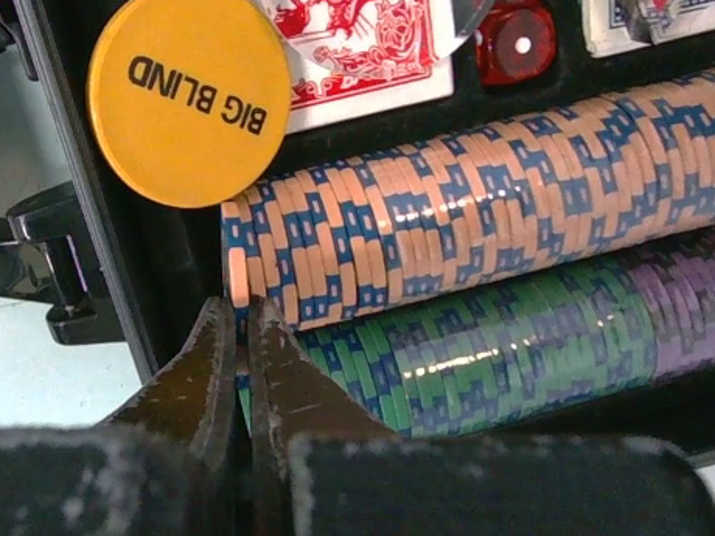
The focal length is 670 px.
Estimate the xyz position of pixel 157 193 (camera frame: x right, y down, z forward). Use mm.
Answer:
(-43, -16, 137)

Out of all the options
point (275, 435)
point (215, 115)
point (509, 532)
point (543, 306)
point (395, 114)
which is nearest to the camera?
point (509, 532)

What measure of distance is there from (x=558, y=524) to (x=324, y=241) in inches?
4.82

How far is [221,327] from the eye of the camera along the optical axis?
4.62 inches

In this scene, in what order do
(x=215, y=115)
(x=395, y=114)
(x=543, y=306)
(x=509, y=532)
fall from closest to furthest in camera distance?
(x=509, y=532)
(x=215, y=115)
(x=395, y=114)
(x=543, y=306)

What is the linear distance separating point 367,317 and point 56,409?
0.341 ft

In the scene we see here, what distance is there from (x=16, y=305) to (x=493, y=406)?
137 millimetres

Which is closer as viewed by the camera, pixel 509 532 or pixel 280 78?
pixel 509 532

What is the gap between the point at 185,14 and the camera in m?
0.13

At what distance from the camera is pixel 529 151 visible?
16.4cm

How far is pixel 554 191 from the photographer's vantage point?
6.43 inches

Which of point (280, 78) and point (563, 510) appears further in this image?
point (280, 78)

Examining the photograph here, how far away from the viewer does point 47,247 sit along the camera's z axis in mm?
139

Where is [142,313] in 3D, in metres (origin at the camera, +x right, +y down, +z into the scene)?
(-0.047, 0.010, 0.142)

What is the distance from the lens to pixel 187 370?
9.5cm

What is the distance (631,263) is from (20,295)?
0.16 meters

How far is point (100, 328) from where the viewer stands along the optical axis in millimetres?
147

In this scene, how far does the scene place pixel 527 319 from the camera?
0.18 metres

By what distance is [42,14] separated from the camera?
11.3cm

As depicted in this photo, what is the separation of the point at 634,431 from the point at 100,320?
0.15 meters

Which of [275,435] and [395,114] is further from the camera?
[395,114]

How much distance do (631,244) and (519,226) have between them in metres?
0.04

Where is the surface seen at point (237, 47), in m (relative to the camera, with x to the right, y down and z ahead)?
(-0.026, -0.047, 0.139)
